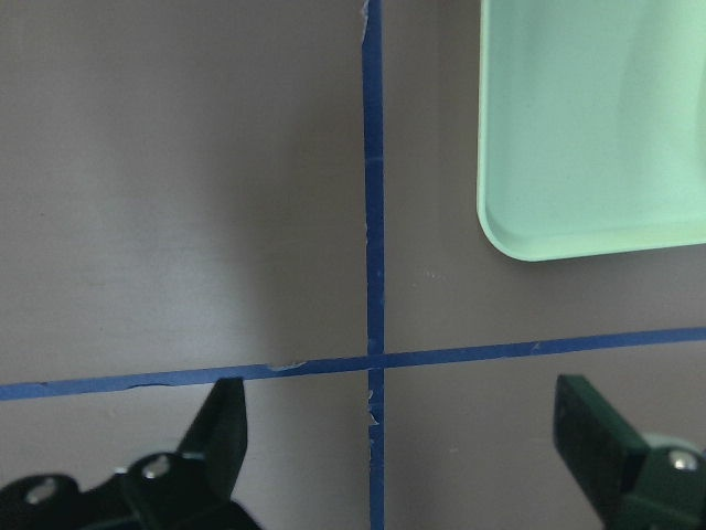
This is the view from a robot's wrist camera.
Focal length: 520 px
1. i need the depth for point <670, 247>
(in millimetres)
About 302 mm.
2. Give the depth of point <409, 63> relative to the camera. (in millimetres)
That's 248 mm.
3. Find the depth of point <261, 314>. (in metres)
It's roughly 0.29 m from the lens.
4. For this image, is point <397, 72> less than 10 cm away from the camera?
No.
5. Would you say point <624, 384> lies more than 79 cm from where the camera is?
No.
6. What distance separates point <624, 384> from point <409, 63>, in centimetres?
Around 25 cm, point to point.
